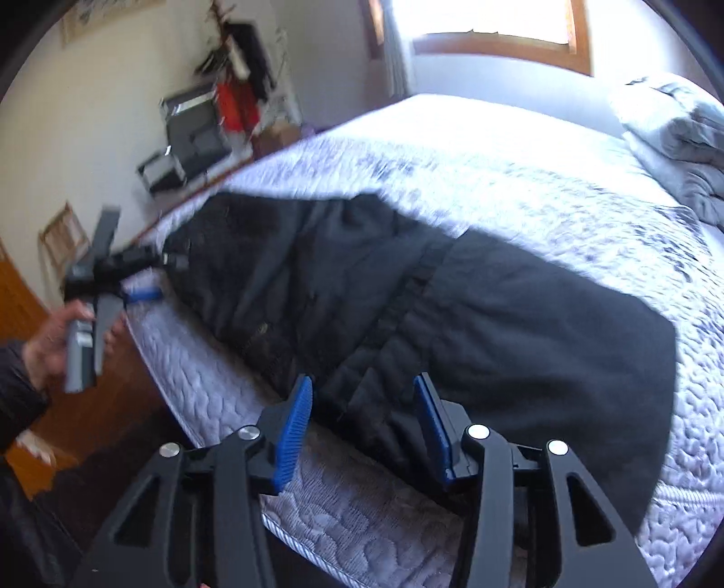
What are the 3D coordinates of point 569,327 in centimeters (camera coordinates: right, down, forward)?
(16.1, 1.4, 17.2)

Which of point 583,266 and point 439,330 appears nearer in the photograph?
point 439,330

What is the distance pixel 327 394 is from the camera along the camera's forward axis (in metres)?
0.19

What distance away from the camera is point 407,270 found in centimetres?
26.0

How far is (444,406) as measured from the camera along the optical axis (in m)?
0.09

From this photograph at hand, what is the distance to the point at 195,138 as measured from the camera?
1468 mm

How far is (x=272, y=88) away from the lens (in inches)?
59.70

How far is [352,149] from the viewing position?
694 millimetres

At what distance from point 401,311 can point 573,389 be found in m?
0.15

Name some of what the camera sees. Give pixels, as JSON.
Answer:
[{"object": "wooden floor", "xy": [90, 407]}, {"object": "bunched grey blanket", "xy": [688, 149]}, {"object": "pants", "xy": [452, 307]}, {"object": "window", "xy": [488, 26]}]

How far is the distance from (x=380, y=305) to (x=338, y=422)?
0.344 feet

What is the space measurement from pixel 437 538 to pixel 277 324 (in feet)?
0.71

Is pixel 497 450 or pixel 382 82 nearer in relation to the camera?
pixel 497 450

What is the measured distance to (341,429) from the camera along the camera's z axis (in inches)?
7.06

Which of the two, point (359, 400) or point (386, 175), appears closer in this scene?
point (359, 400)

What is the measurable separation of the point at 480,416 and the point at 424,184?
0.43m

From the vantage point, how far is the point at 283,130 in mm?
2000

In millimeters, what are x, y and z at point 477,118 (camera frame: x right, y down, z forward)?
(466, -766, 853)
